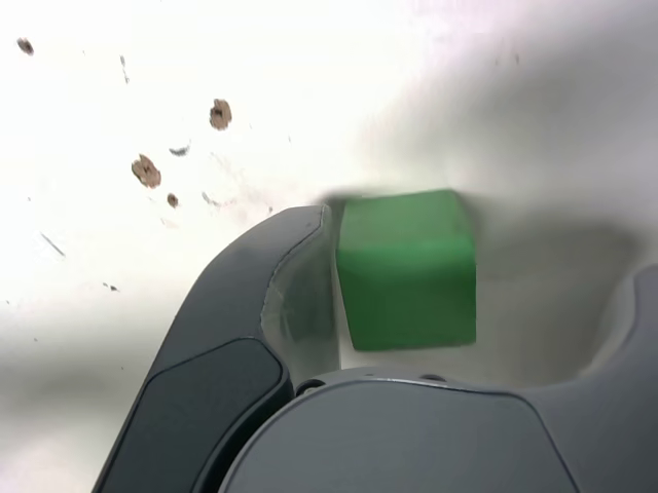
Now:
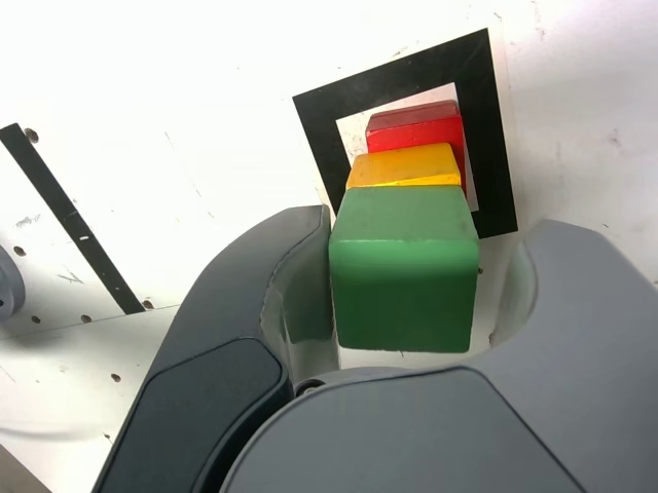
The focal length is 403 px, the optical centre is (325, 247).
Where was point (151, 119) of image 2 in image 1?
out of view
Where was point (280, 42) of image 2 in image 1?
out of view
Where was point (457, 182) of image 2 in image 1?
moved
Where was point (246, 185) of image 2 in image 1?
out of view
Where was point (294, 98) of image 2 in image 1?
out of view
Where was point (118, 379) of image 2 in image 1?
out of view
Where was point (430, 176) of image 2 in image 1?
moved
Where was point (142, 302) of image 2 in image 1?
out of view
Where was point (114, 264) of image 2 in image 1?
out of view
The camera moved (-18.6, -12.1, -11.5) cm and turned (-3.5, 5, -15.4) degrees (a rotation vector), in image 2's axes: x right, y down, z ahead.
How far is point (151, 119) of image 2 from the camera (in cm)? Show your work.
In image 1: out of view, so can't triangulate
Estimated depth ~ 22.9 cm
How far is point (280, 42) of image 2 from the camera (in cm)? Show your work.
In image 1: out of view, so can't triangulate
Estimated depth ~ 19.7 cm
